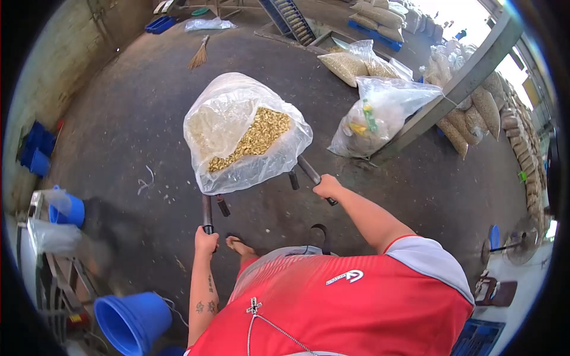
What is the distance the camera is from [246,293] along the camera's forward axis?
270 mm

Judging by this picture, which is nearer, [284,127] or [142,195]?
[284,127]

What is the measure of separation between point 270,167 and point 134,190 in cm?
173.9

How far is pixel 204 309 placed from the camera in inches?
13.36

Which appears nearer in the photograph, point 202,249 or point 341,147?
point 202,249

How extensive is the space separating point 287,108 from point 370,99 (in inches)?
30.85

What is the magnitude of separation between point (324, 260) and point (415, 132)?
1316 mm

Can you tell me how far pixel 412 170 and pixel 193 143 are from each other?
2119mm

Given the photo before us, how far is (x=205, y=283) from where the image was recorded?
410 mm

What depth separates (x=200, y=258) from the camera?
1.478 ft

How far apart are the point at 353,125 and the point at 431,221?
4.919 feet

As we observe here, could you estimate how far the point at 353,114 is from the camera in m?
1.16

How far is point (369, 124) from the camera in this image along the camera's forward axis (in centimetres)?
104.7

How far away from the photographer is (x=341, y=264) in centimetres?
22.5

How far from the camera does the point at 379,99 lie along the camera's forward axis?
1.00 meters

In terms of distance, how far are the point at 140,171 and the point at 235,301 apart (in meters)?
1.98

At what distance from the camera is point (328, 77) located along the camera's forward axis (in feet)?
6.68

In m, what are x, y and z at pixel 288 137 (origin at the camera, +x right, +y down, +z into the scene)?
(0.023, -0.149, 0.710)

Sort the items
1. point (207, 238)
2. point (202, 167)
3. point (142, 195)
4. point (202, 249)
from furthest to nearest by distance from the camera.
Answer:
point (142, 195) > point (202, 167) > point (207, 238) > point (202, 249)

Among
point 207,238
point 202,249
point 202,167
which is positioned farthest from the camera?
point 202,167

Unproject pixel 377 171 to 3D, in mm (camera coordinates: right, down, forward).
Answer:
(954, -41, 1684)

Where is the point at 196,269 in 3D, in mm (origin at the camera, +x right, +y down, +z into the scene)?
(-248, 269, 429)

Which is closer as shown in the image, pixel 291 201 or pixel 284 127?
pixel 284 127
